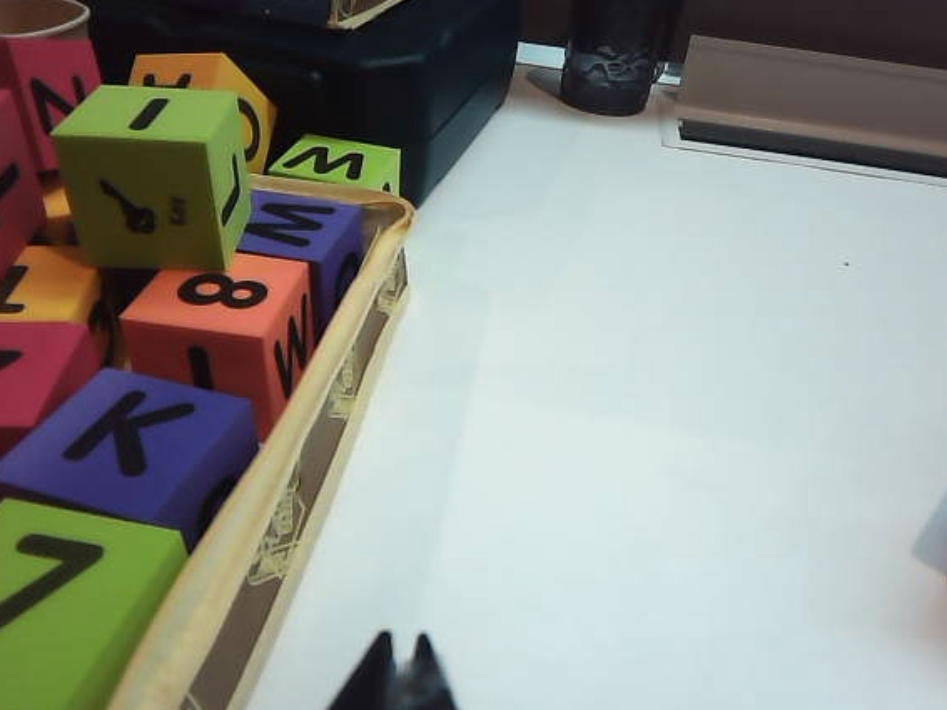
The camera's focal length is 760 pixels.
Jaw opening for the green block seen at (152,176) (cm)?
Around 6.8 cm across.
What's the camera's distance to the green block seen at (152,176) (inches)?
Roughly 10.4 in.
